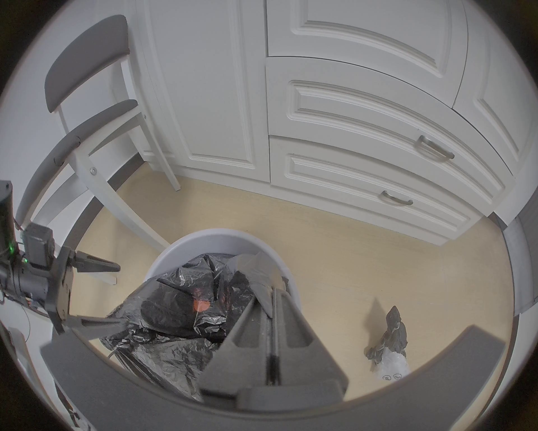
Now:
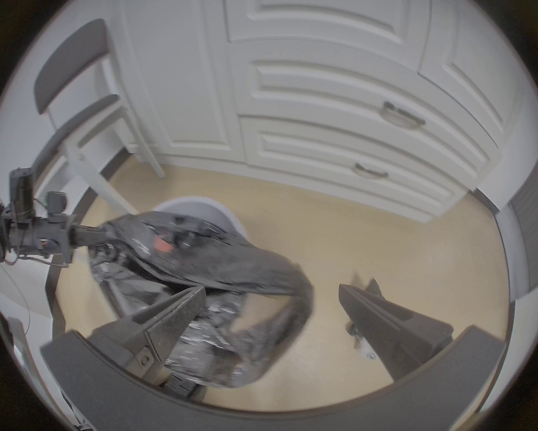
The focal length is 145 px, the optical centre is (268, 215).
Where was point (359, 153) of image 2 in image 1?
[387, 181]
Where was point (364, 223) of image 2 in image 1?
[384, 248]
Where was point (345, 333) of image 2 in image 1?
[363, 357]
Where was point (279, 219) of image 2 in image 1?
[302, 242]
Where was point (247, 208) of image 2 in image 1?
[269, 229]
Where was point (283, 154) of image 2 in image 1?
[310, 177]
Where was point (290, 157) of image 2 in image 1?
[317, 181]
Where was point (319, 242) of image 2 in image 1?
[342, 268]
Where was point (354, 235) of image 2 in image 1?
[374, 260]
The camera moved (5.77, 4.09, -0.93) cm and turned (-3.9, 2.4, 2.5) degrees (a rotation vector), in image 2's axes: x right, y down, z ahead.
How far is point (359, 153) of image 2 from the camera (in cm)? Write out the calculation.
Same point in image 1: (387, 181)
Lens distortion: too large to triangulate
Depth by eye ≈ 33.7 cm
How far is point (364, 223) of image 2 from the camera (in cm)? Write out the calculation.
Same point in image 1: (384, 248)
Lens distortion: too large to triangulate
Depth by eye ≈ 46.2 cm
